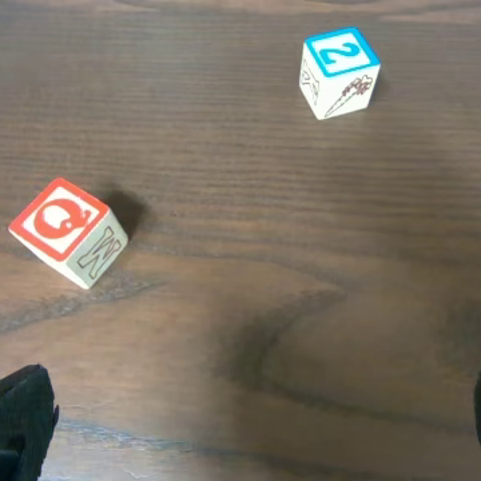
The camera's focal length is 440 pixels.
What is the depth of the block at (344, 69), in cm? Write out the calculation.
Physical size ≈ 4.2 cm
Edges: (300, 83), (378, 60)
Apparent size = √((378 − 300)² + (83 − 60)²) = 81 px
Distance = focal length × physical size / apparent size = 440 × 4.2 / 81 = 22.8 cm
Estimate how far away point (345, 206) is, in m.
0.209
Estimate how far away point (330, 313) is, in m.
0.186
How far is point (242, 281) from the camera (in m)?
0.193
